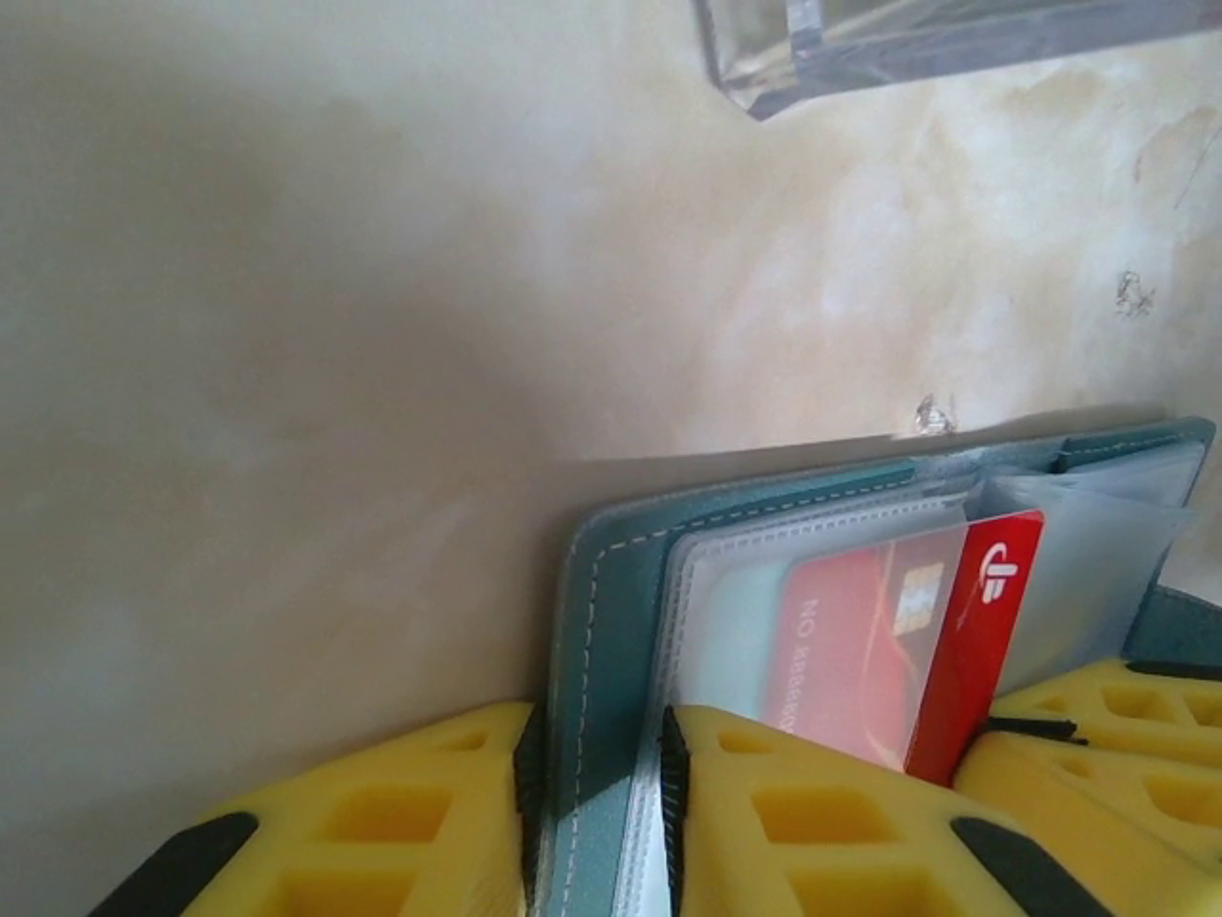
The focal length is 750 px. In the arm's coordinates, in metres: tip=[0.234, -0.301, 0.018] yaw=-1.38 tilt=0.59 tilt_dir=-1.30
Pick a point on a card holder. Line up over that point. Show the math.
Card holder: at (621, 574)
Where the gripper would land: (604, 739)
Gap right in the picture ~ 0.001 m
Gap up in the picture ~ 0.025 m
Picture right, in the arm's axes = (cos(yaw), sin(yaw)) = (cos(-1.38), sin(-1.38)) = (0.190, -0.982)
Picture up, in the arm's axes = (-sin(yaw), cos(yaw)) = (0.982, 0.190)
Move = gap right * picture right + gap up * picture up = 0.001 * (0.190, -0.982) + 0.025 * (0.982, 0.190) = (0.025, 0.004) m
New position = tip + move = (0.234, -0.301) + (0.025, 0.004) = (0.259, -0.297) m
Distance to move = sqrt(0.025**2 + 0.004**2) = 0.025 m
Lined up before the move (within 0.02 m)? 0.025 >= 0.02, so no
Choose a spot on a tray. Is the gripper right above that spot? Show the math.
Tray: at (917, 39)
Where the gripper would land: (604, 739)
Gap right in the picture ~ 0.044 m
Gap up in the picture ~ 0.079 m
Picture right, in the arm's axes = (cos(yaw), sin(yaw)) = (cos(-1.38), sin(-1.38)) = (0.190, -0.982)
Picture up, in the arm's axes = (-sin(yaw), cos(yaw)) = (0.982, 0.190)
Move = gap right * picture right + gap up * picture up = 0.044 * (0.190, -0.982) + 0.079 * (0.982, 0.190) = (0.086, -0.028) m
New position = tip + move = (0.234, -0.301) + (0.086, -0.028) = (0.320, -0.329) m
Distance to move = sqrt(0.086**2 + (-0.028)**2) = 0.090 m
Lined up (within 0.02 m)? 0.090 >= 0.02, so no
